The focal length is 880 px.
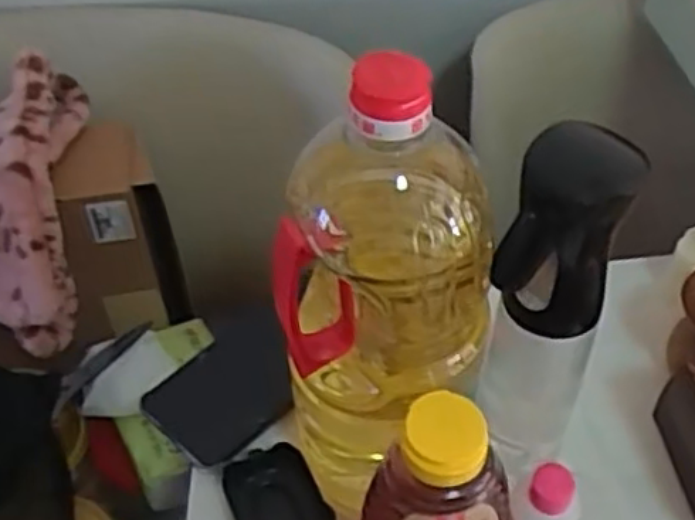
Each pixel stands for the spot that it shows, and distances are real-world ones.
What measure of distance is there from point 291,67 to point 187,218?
232mm

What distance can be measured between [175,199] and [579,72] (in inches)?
16.39

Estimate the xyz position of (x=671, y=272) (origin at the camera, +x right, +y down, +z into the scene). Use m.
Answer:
(0.243, 0.010, 0.656)

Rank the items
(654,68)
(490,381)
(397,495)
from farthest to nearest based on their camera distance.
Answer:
(654,68), (490,381), (397,495)

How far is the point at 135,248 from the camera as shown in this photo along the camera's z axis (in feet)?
2.319

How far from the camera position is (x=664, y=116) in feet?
2.401

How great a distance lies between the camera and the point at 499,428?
53.1 cm

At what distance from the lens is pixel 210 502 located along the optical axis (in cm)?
53.3

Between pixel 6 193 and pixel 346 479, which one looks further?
pixel 6 193

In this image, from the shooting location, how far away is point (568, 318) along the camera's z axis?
43.7cm

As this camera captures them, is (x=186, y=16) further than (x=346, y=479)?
Yes

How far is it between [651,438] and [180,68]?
0.502 meters

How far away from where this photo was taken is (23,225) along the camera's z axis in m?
0.632

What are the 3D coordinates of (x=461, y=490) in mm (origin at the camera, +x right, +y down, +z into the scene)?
(55, 110, 419)

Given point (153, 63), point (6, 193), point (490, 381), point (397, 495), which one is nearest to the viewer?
point (397, 495)

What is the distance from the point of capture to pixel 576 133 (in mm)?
401

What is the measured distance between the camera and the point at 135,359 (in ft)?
2.396

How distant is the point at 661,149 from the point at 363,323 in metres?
0.395

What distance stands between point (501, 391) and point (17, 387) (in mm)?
372

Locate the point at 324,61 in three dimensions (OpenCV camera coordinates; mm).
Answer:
(-20, -167, 739)

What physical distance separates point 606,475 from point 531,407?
9.0 centimetres

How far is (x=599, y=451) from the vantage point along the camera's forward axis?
57.1cm

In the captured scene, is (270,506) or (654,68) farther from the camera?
(654,68)
